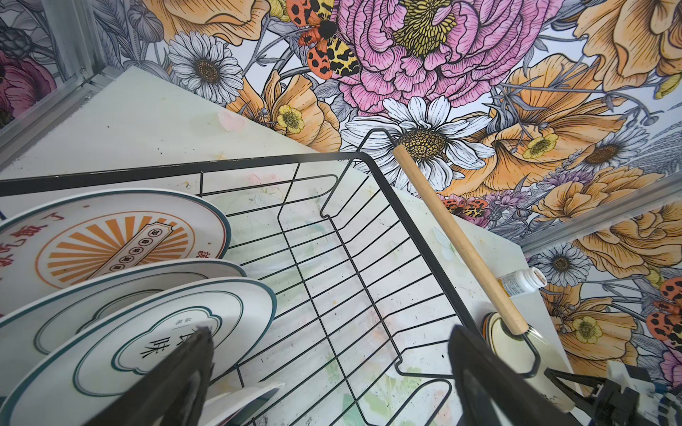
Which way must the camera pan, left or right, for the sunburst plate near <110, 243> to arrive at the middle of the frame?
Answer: left
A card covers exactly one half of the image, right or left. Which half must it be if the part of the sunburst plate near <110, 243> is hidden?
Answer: left
